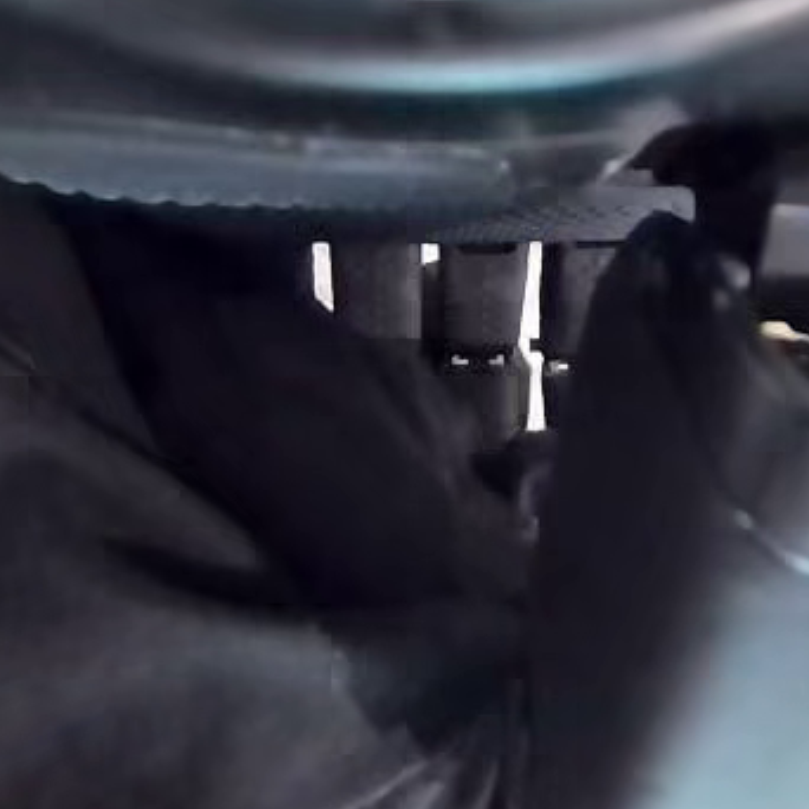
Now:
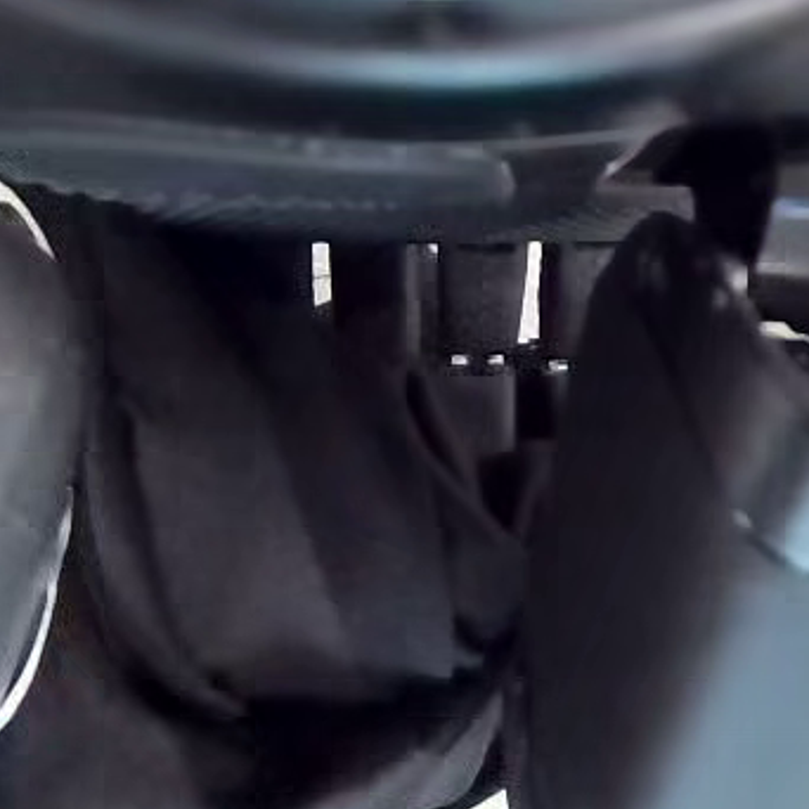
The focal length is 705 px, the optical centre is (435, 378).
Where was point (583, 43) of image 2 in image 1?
moved
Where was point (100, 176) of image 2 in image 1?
on the gripper
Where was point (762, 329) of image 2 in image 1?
on the gripper
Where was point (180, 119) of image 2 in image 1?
on the gripper
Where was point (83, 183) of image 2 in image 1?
on the gripper
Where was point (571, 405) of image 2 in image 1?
on the gripper
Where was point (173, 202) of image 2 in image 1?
on the gripper
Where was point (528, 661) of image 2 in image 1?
on the gripper
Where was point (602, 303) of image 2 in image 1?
on the gripper
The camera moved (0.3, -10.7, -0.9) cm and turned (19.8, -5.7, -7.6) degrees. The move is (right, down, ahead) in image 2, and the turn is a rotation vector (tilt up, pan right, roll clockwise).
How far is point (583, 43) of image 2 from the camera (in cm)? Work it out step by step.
Same point in image 1: it moved, so can't triangulate
Estimated depth ≈ 4.4 cm
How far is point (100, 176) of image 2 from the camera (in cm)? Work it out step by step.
Same point in image 1: it moves with the camera, so can't triangulate
Estimated depth ≈ 6.1 cm
